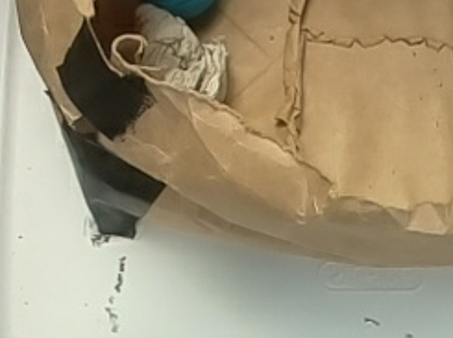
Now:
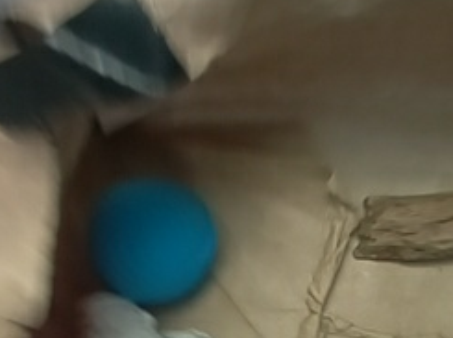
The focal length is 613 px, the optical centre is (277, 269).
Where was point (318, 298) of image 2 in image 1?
[297, 12]
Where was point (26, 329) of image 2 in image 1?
out of view
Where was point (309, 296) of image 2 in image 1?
[290, 12]
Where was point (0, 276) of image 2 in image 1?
out of view
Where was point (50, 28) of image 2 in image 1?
out of view
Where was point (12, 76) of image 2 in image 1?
out of view
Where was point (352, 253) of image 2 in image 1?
out of view
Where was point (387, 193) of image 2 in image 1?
out of view
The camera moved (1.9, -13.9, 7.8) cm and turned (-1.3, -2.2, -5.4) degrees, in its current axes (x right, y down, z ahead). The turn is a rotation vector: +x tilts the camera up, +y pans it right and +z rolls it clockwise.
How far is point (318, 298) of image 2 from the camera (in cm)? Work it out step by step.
Match in image 1: (297, 12)
Lens distortion: small
Without the rotation = (297, 12) rotated by (1.3, 2.2, 5.4) degrees = (346, -1)
Parallax in y = -1 − 298 = -299 px
Pixels from centre = -1 − 269 = -270 px
Depth = (focal length × move down − pixels from centre × move ahead) ÷ parallax = (613 × (-13.9) − (-270) × 7.8) ÷ (-299) = (-8520.7 − (-2106)) ÷ (-299) = -6414.7 ÷ (-299) = 21.5 cm
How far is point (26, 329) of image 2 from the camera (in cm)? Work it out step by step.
Match in image 1: out of view, so can't triangulate
Depth ≈ 11.5 cm
